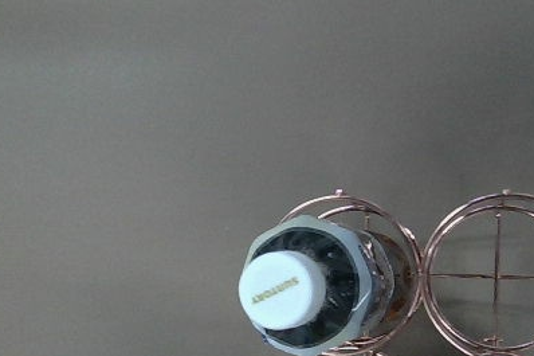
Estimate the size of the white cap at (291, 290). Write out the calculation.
True size: about 3.6 cm
Opposite edges: (239, 290), (325, 290)
Size in pixels = 325 - 239 = 86 px
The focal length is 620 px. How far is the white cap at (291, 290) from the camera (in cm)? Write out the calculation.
Distance = focal length * true size / size in pixels = 620 * 3.6 / 86 = 26.0 cm
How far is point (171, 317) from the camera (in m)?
0.460
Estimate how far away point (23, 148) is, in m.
0.472
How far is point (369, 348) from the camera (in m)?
0.428
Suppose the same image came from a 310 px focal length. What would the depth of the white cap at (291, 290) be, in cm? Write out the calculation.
Distance = focal length * true size / size in pixels = 310 * 3.6 / 86 = 13.0 cm
